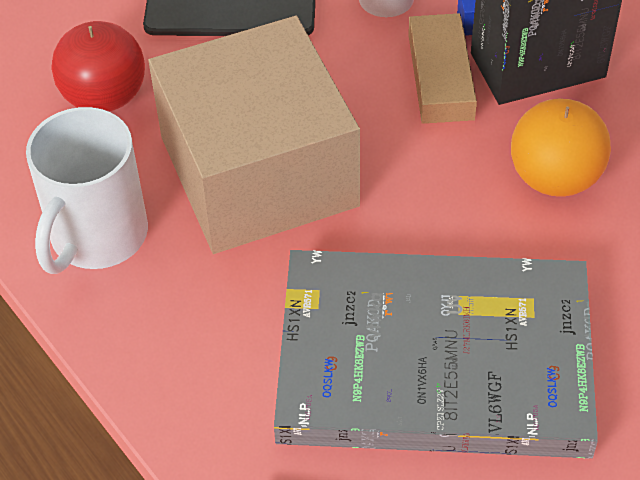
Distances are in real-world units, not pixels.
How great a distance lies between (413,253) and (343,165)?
86 mm

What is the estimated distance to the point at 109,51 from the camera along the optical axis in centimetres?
109.8

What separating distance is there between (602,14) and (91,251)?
1.430 ft

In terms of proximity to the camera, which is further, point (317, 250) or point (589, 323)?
point (317, 250)

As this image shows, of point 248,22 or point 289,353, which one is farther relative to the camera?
point 248,22

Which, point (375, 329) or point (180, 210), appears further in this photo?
point (180, 210)

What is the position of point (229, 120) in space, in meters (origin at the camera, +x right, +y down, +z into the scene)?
(-0.066, -0.087, 1.015)

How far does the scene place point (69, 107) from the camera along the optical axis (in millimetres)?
1151

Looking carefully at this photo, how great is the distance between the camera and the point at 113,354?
3.297 ft

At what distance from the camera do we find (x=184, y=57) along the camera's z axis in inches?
41.52

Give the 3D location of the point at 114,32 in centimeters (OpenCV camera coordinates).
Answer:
(-16.3, -16.5, 111.0)

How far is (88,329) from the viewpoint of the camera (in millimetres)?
1018

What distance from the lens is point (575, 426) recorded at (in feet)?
3.063

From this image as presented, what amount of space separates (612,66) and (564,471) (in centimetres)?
38.3

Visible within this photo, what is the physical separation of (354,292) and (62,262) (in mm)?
214

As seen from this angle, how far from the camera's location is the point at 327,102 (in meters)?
1.024

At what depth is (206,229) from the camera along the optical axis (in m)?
1.046

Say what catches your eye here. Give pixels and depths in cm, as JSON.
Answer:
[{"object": "book", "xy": [437, 354], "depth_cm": 97.0}, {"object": "box", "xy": [442, 68], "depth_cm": 113.5}]
